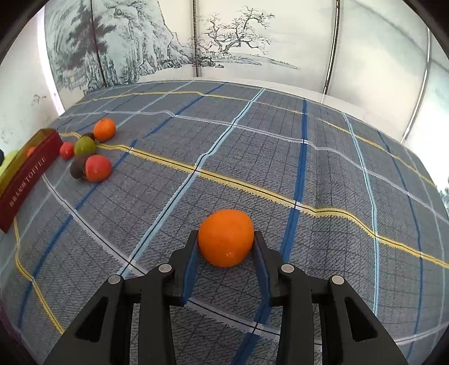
Question: Which direction, right or left, in the image should the orange @ [226, 232] be carried to place it onto the green fruit @ [84, 145]?
Answer: left

Question: If you removed whichever of the green fruit @ [84, 145] or the orange @ [226, 232] is further left in the image, which would remain?
Answer: the orange

Question: With a dark bar growing down from the image's top, would the green fruit @ [84, 145] stay uncovered longer than the orange @ [226, 232]?
Answer: no

Question: Judging sizes from this photo as if everything were the same distance away, would you underestimate or overestimate the size of the green fruit @ [84, 145] relative to the orange @ [226, 232]?
Answer: underestimate

